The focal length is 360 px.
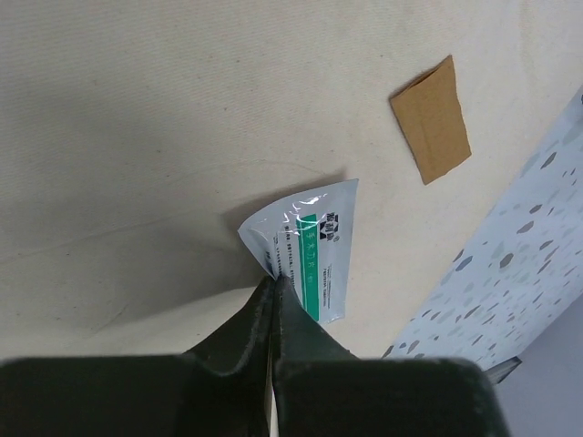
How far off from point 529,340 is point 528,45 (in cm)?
65.5

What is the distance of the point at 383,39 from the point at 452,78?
0.123 feet

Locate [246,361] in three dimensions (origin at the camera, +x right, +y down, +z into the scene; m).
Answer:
(-0.010, 0.027, 0.068)

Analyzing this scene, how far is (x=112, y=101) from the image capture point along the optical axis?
82mm

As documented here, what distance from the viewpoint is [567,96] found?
0.18 metres

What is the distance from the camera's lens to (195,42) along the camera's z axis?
83 millimetres

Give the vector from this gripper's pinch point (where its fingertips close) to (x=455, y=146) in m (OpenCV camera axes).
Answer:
(0.076, -0.057, 0.005)

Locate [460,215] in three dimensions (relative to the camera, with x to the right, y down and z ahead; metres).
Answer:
(0.092, -0.004, 0.200)

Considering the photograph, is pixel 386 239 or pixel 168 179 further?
pixel 386 239

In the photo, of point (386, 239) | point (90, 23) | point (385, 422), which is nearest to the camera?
point (385, 422)

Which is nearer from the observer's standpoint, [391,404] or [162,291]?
[391,404]

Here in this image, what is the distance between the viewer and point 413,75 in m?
0.12

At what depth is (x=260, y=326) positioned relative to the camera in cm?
9.4

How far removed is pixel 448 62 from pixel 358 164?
0.05m

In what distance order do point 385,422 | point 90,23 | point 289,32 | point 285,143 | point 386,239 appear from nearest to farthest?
point 385,422 → point 90,23 → point 289,32 → point 285,143 → point 386,239

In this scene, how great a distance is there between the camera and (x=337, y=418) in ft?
0.10

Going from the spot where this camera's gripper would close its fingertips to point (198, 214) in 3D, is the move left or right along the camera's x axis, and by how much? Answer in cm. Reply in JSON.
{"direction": "left", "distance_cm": 2.3}

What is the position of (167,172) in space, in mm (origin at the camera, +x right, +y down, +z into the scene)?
(-36, -14, 99)

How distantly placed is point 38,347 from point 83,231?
0.05 meters

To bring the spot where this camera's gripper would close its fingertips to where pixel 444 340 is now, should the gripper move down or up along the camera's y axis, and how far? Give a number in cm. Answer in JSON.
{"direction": "down", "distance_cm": 9.8}

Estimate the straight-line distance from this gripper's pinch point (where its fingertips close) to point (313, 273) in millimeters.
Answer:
16

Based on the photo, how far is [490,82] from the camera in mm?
142

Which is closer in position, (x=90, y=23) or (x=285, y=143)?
(x=90, y=23)

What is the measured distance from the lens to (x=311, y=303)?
16.5cm

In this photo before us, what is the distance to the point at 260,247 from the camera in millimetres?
130

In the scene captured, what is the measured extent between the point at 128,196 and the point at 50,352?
0.07 meters

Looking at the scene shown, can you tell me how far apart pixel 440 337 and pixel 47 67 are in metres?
0.37
